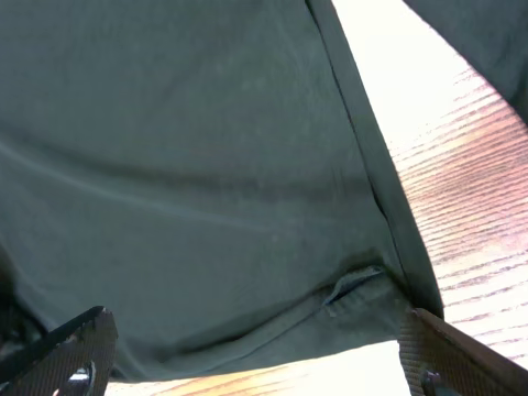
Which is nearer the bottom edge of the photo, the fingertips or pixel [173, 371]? pixel [173, 371]
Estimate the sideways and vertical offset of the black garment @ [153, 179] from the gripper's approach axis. 0.079 meters to the left, 0.029 meters down
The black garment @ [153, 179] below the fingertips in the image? no
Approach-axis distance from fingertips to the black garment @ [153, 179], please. 0.178 meters
